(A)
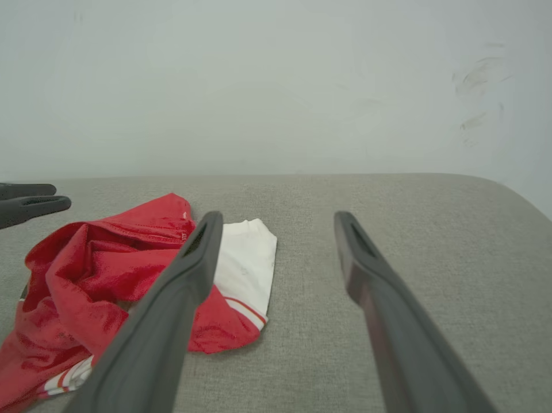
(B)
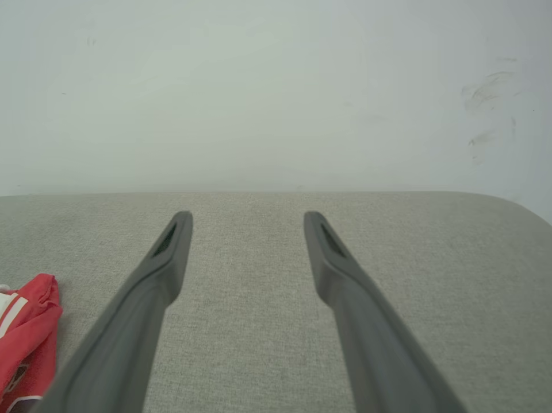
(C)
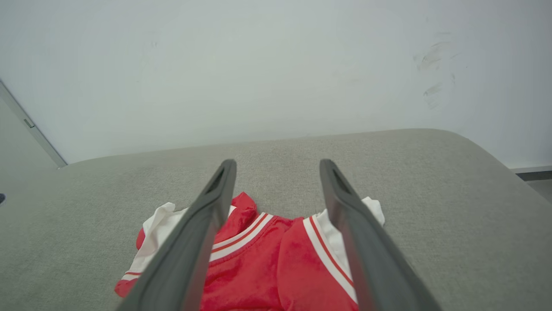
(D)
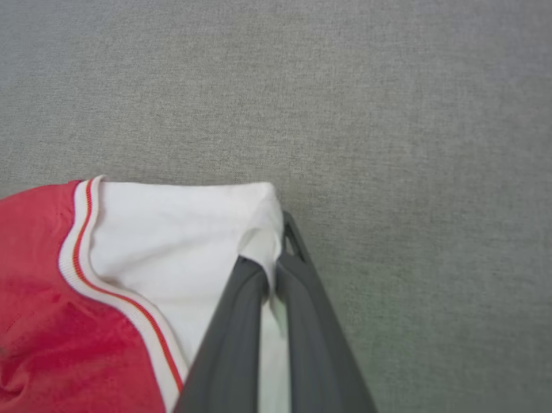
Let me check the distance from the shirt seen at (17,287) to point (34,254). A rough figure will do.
0.02 m

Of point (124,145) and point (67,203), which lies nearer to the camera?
point (67,203)

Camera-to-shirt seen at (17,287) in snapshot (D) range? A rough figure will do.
0.15 m

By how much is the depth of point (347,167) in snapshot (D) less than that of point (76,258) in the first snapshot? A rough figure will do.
0.05 m

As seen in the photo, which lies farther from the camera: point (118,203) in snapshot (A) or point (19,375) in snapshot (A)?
point (118,203) in snapshot (A)

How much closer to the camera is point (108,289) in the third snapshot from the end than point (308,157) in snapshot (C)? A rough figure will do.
0.13 m

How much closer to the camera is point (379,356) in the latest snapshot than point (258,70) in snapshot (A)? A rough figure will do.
0.41 m

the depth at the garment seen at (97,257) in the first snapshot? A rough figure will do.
0.22 m

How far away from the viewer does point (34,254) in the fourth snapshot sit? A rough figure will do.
0.15 m

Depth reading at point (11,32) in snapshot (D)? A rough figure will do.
0.24 m

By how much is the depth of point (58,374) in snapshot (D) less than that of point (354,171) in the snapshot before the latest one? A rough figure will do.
0.22 m

